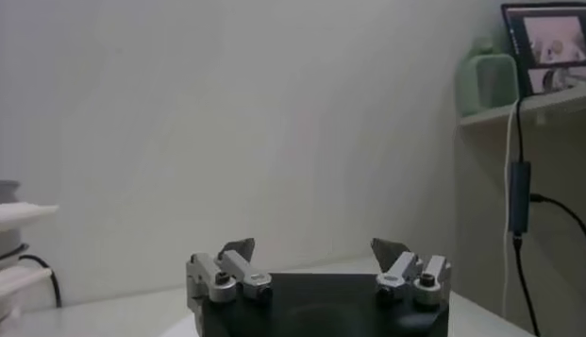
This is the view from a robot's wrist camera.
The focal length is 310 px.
Query: how about pixel x=288, y=328, is it farther than 21 cm from the camera
(Y/N)
Result: N.
Query: For this photo, is pixel x=225, y=283 or pixel x=11, y=100 closer to the camera?
Result: Pixel x=225, y=283.
Query: At what distance from the camera does pixel x=343, y=294 appear?
Result: 14.5 cm.
Query: Estimate how far from the lens pixel x=204, y=249 is.
Result: 62.8 cm.
